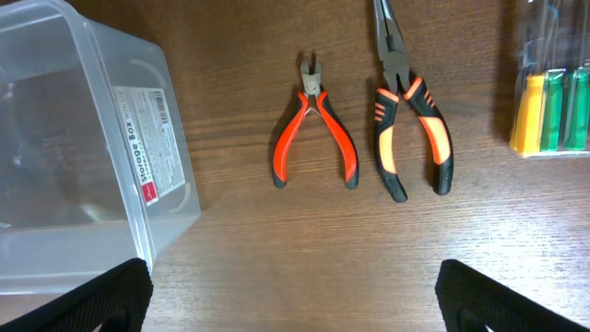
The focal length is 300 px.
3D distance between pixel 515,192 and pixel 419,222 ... 8 centimetres
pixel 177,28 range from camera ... 26 centimetres
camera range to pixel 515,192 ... 23 centimetres
